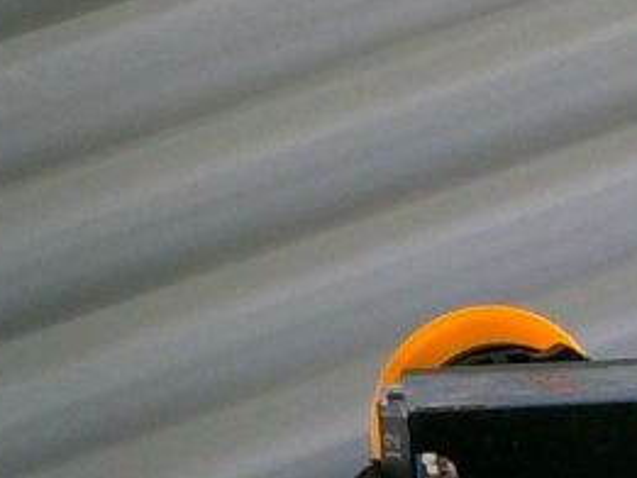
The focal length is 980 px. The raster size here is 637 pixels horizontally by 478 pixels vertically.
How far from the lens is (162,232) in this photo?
0.929 metres

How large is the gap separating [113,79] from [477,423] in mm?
905

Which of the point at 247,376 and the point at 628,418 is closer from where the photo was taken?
the point at 628,418

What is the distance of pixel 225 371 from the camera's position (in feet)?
2.973

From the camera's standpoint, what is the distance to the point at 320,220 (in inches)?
36.11

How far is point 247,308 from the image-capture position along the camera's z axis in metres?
0.912

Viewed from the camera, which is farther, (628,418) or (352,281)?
(352,281)

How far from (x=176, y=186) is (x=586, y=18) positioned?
1.382 feet

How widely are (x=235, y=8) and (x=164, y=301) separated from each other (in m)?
0.283

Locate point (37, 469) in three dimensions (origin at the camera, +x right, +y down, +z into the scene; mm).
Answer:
(-248, 207, 903)

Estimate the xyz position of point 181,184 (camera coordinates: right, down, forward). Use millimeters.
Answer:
(-123, -49, 934)

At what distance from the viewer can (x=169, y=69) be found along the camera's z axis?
951 millimetres

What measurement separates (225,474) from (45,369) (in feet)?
0.618

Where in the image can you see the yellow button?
[416, 352]

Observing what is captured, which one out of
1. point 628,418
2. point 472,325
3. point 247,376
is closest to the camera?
point 628,418

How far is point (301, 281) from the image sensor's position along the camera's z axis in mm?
911

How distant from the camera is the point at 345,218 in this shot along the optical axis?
3.003 feet

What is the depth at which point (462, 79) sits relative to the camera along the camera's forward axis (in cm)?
92.7
